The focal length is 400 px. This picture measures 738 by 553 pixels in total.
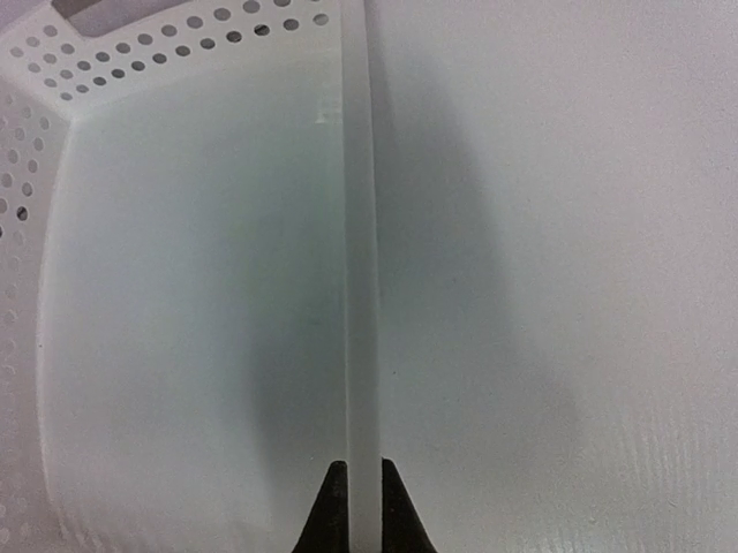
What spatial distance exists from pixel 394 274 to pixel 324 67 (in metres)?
0.105

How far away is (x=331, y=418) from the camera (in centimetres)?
14.2

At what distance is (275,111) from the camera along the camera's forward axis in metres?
0.169

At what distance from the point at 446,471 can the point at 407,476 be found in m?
0.015

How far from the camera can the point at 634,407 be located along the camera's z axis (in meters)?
0.110

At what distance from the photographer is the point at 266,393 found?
0.486ft

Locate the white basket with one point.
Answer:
(358, 230)

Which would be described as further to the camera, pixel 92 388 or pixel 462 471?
pixel 92 388

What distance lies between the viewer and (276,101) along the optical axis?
16.9 cm

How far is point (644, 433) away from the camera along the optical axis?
107 mm

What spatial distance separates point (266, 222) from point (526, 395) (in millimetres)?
120

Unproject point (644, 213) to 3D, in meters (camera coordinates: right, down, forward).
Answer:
(0.105, -0.024, 0.121)

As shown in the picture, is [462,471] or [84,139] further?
[84,139]

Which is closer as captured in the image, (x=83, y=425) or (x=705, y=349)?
(x=705, y=349)

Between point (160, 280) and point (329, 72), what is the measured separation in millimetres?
124

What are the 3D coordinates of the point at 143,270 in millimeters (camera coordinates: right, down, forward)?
(-102, -4, 167)

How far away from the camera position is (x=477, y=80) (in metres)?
0.153

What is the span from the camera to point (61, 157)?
0.191m
